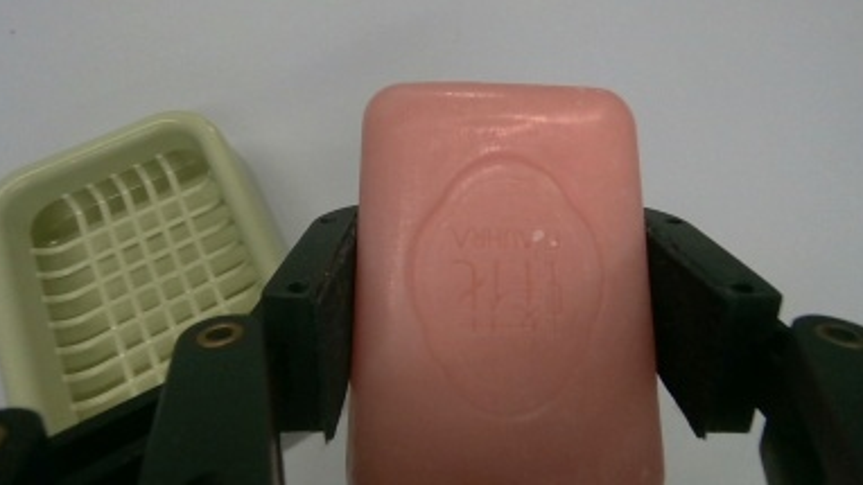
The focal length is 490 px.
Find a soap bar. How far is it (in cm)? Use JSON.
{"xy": [504, 380], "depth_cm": 7.6}
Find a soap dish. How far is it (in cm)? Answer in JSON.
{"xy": [127, 242], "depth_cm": 17.8}
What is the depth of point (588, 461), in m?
0.074
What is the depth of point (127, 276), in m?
0.173
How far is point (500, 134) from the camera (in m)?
0.084
